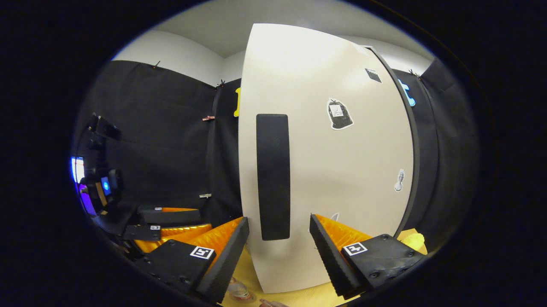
which of pixel (230,105) and pixel (173,205) does the camera see from farther away
Tell me briefly.
Of the pair pixel (230,105) and pixel (173,205), the one farther out is pixel (230,105).

which of pixel (201,184) and pixel (176,154) does the camera see from farther away
Tell me briefly.
Of the pair pixel (201,184) and pixel (176,154), the one farther out is pixel (201,184).

which of pixel (209,149) and pixel (167,120) does the camera see from farther away
Tell me briefly.
Of the pair pixel (209,149) and pixel (167,120), the one farther out is pixel (209,149).

Pixel (166,103) is how far from the camera? (in cm) Tell me briefly.
Pixel (166,103) lies at roughly 67.9 cm from the camera.

Estimate, in the real 3D scene, the distance from pixel (201,184) to pixel (230,105). (in cm) Tell me briefly.
Pixel (201,184) and pixel (230,105) are 74.3 cm apart.

What's the as-the-crow-flies distance from pixel (176,154) to pixel (166,103)? (in cm) Tell me briefly.
Between pixel (176,154) and pixel (166,103), the distance is 43.1 cm.

